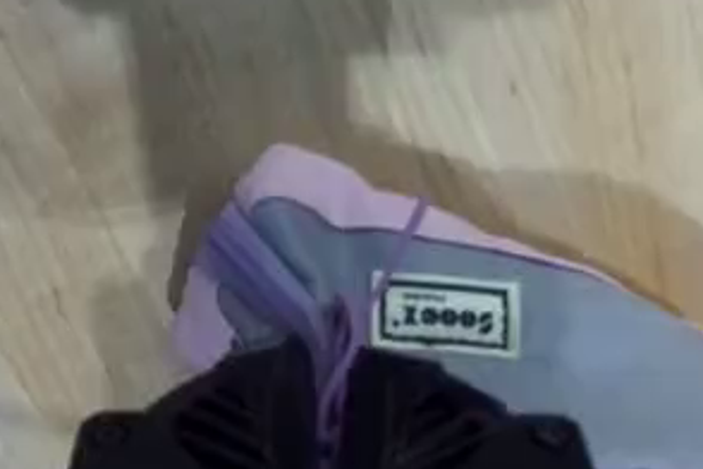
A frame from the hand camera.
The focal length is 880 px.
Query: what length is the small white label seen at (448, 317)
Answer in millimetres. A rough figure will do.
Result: 36 millimeters.
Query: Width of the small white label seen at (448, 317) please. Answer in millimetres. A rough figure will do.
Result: 19 millimeters.
